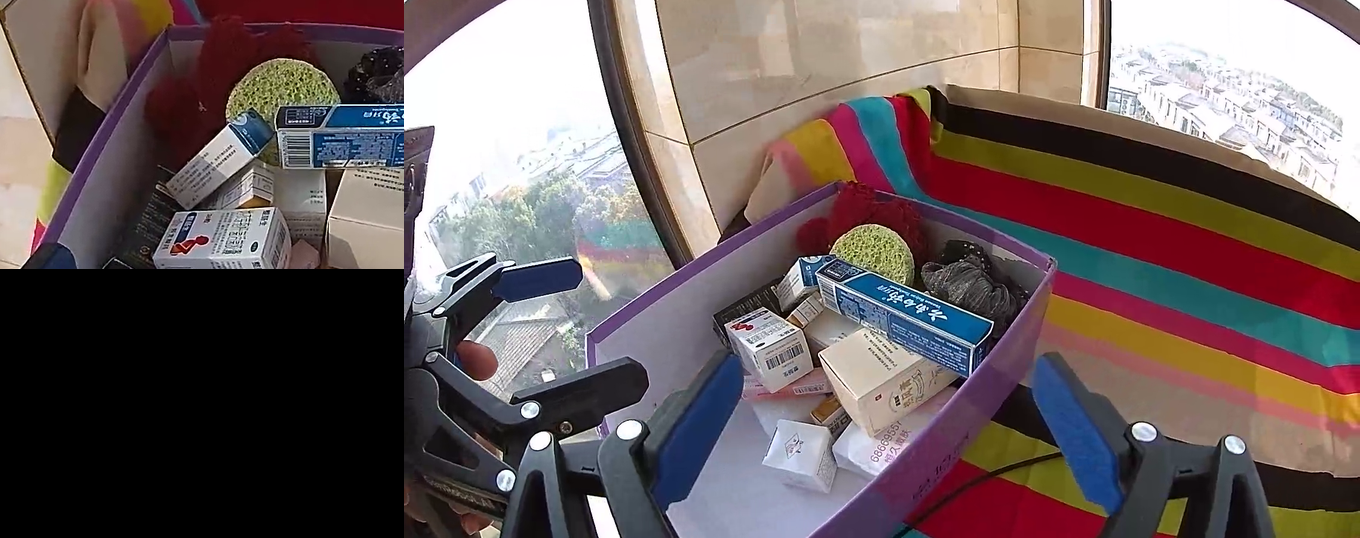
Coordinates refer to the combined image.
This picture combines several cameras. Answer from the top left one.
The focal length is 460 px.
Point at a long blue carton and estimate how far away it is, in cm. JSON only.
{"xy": [385, 135], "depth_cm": 24.3}
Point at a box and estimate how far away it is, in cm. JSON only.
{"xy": [95, 175], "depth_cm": 24.1}
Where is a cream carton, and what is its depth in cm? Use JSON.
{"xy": [374, 224], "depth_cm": 23.1}
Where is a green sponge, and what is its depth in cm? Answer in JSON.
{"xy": [274, 88], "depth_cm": 27.2}
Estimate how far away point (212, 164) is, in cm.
26.0
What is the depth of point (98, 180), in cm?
24.3
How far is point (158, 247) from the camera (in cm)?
23.6
